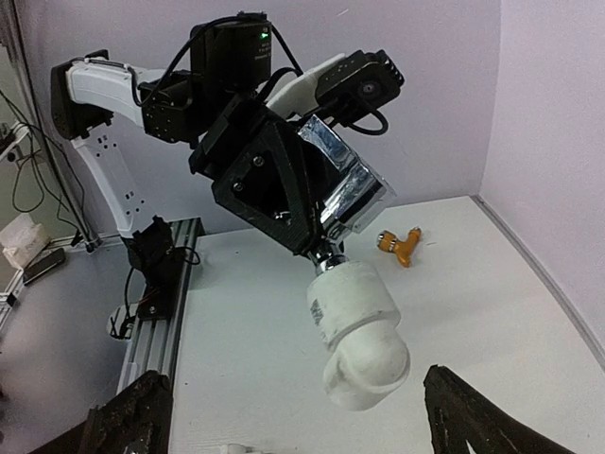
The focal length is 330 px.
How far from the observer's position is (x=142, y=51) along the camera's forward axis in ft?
1.725

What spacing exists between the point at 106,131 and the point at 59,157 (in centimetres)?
29.9

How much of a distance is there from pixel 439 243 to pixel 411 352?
11.02 inches

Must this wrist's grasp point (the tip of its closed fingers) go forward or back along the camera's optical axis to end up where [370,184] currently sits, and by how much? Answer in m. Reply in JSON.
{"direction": "forward", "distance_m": 0.062}

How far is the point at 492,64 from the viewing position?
600 millimetres

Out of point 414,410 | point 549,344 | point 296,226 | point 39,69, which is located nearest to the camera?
point 296,226

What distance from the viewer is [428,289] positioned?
55.6cm

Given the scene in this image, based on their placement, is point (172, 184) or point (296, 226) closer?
point (296, 226)

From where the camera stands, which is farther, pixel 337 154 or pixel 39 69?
pixel 39 69

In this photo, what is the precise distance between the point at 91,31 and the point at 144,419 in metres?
0.700

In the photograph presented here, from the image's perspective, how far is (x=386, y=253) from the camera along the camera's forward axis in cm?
64.8

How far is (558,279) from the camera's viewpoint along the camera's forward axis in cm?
51.9

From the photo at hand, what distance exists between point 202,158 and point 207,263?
511mm

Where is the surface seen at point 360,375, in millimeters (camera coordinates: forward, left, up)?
(118, -26, -58)

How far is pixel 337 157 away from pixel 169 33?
54.6 cm

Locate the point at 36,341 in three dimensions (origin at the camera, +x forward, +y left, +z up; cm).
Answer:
(51.3, 55.4, -24.5)

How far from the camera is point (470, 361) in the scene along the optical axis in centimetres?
42.6

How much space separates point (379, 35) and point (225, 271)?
57.8 cm

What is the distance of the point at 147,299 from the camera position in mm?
583

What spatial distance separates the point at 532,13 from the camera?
430 mm

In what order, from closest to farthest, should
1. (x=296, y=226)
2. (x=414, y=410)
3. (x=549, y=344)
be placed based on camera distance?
(x=296, y=226), (x=414, y=410), (x=549, y=344)

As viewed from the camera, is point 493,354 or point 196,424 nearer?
point 196,424

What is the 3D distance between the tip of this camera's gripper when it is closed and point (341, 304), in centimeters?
4.8

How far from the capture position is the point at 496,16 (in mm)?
530

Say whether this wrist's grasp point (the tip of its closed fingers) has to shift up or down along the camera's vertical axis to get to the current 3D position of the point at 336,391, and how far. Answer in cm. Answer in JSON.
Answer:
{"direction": "down", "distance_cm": 2.0}

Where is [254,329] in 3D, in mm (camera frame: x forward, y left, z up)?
(534, 70, -174)

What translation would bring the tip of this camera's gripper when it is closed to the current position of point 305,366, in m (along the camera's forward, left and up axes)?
(0.374, -0.013, -0.161)
